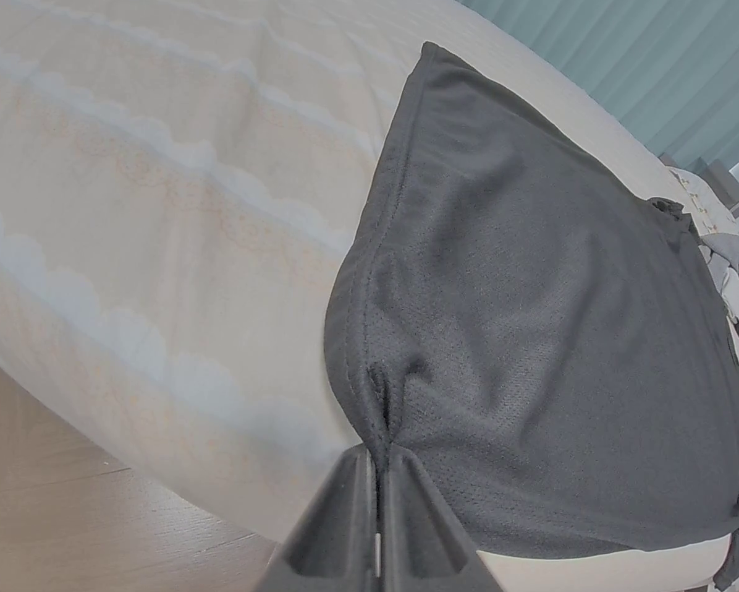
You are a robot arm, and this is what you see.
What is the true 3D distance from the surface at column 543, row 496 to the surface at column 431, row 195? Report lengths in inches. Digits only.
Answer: 6.5
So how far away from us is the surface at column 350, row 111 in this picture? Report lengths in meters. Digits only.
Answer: 0.184
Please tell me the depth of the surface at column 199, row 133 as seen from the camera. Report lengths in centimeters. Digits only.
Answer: 12.9
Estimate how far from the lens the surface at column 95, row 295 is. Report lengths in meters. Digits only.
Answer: 0.086
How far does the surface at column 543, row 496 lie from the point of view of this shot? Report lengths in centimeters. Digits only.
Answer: 12.4
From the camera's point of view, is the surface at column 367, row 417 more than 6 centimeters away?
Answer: Yes
